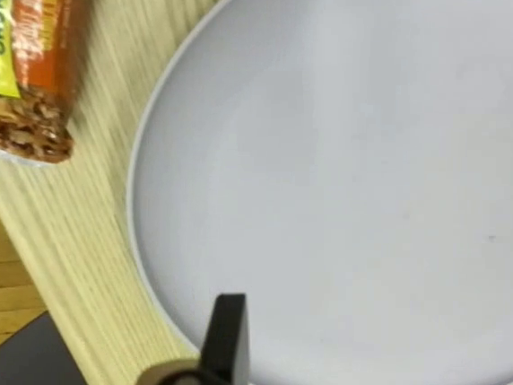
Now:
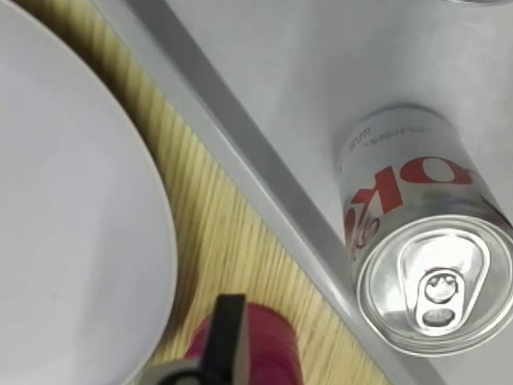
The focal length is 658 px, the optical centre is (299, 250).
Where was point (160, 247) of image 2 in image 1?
out of view
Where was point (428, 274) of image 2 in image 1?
out of view
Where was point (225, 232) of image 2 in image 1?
out of view
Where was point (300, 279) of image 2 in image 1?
out of view
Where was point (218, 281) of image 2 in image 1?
out of view
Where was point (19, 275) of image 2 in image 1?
out of view
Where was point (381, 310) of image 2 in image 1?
out of view
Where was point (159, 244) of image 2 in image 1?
out of view
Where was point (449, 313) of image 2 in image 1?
out of view
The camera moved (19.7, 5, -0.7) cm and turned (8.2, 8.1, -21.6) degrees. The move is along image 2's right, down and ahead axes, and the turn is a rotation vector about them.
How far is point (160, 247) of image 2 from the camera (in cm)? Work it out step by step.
Same point in image 1: out of view, so can't triangulate
Depth ≈ 31.8 cm
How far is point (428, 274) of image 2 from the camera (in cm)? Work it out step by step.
Same point in image 1: out of view, so can't triangulate
Depth ≈ 21.0 cm
